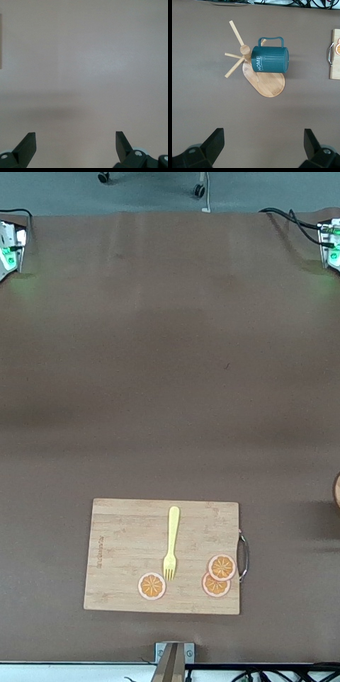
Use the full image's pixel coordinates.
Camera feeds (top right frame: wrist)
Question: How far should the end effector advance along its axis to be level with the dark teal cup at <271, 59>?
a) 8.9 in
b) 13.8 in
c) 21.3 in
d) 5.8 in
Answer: a) 8.9 in

